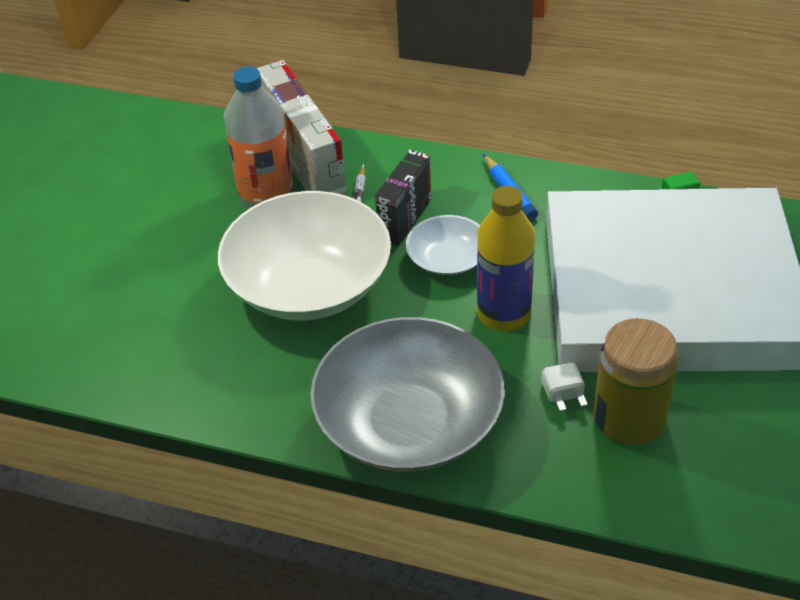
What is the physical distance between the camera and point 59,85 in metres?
1.619

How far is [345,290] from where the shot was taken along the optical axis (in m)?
1.325

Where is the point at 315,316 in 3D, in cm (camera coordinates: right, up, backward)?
(-8.8, -1.7, -125.2)

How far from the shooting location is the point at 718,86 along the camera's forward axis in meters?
2.713

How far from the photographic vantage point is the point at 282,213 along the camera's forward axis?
136.4cm

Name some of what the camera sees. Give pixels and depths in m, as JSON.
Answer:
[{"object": "bottle", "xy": [257, 141], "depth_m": 1.348}, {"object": "bowl", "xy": [304, 254], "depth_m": 1.366}]

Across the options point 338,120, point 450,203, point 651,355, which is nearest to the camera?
point 651,355

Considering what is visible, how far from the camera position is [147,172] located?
1.486m

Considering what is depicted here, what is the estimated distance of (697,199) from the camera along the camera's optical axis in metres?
1.342

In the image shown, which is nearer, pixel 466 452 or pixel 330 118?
pixel 466 452

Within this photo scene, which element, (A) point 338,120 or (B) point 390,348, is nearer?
(B) point 390,348

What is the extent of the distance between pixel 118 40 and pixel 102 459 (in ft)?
4.171

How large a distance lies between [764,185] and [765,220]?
4.018 ft

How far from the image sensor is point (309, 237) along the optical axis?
1371 millimetres

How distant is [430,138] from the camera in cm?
263.0

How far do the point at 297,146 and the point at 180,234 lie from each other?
0.171m

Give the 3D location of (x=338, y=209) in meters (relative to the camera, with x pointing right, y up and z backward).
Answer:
(-0.069, 0.102, -1.360)

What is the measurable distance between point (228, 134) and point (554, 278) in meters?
0.401
